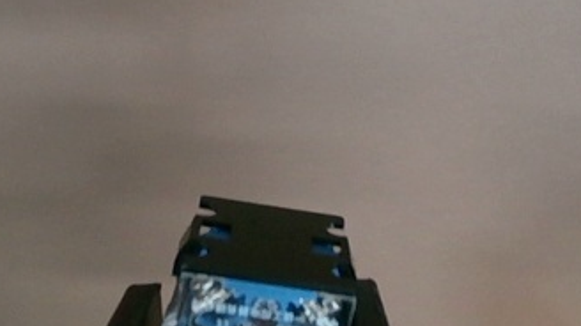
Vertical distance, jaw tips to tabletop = 14.8 cm
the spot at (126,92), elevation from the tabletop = 0.0 cm
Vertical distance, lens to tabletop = 29.4 cm
